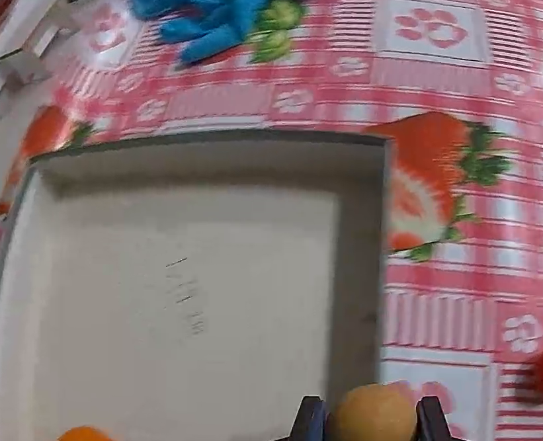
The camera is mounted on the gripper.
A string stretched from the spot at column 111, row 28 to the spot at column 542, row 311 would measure 358 millimeters.
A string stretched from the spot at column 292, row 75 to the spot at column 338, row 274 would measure 132 millimeters.
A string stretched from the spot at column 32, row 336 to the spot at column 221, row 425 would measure 135 millimeters.
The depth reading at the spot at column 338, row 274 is 185 millimeters.
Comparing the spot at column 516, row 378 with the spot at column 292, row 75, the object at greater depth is the spot at column 292, row 75.
